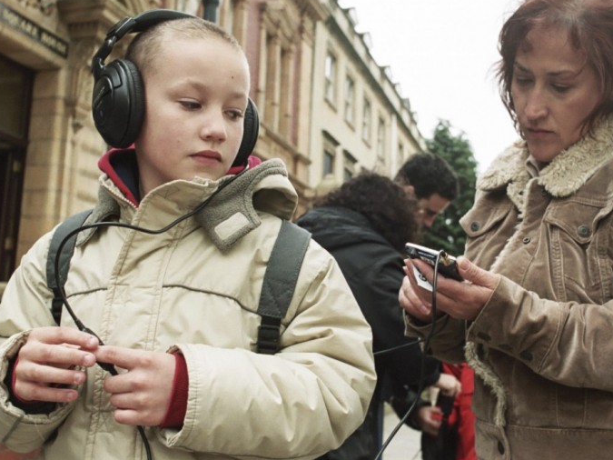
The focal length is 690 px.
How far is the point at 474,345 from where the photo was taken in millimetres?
1707

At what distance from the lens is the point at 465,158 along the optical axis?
27.5 meters

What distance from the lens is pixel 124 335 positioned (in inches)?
54.7

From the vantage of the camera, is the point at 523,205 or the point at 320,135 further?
the point at 320,135

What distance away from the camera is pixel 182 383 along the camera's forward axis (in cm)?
125

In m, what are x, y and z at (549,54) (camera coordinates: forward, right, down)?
(1.63, 0.59, -0.42)

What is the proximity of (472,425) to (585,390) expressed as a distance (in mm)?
1550

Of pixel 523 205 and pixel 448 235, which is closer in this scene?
pixel 523 205

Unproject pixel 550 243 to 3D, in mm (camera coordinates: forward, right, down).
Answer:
(1543, 556, 30)

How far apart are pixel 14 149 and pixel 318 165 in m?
12.1

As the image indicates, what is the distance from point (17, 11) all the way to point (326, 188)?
492 cm

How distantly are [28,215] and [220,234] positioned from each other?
8888 mm

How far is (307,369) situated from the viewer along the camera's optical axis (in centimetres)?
134

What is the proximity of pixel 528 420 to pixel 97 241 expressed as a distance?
41.1 inches

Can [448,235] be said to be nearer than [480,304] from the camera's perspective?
No

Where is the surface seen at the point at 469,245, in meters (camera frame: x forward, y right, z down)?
(1.91, 0.45, 0.04)

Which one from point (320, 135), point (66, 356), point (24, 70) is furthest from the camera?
point (320, 135)

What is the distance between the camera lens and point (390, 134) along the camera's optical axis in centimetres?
3046

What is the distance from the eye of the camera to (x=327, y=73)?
22358mm

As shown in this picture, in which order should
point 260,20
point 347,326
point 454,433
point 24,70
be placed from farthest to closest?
point 260,20, point 24,70, point 454,433, point 347,326

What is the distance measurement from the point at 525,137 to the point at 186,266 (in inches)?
36.6

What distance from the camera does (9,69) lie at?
9.60m

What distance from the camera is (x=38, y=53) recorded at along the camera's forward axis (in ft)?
30.6
